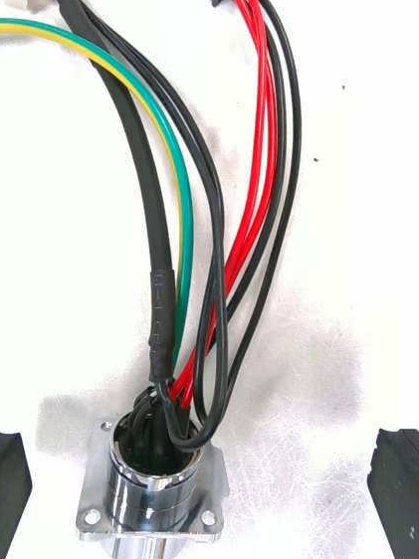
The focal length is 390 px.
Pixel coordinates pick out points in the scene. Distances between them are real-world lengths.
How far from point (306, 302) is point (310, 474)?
5.2 cm

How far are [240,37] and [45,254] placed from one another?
8.3cm

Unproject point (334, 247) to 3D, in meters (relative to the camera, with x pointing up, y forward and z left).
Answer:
(0.010, 0.115, -0.037)

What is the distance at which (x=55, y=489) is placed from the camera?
111 millimetres

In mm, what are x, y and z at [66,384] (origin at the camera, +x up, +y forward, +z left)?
(-29, 110, 40)

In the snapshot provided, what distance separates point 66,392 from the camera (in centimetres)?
11.0

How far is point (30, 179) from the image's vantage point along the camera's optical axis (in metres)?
0.11

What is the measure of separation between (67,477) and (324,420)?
7.6 centimetres

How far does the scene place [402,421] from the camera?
119mm

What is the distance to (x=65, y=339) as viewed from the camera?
0.11 meters

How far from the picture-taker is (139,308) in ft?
0.36

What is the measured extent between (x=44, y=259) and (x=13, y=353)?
1.09 inches

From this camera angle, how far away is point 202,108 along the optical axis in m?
0.11

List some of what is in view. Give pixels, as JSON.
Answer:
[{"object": "round metal socket", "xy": [154, 492]}, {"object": "wires", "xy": [251, 202]}]

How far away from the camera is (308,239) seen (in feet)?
0.37
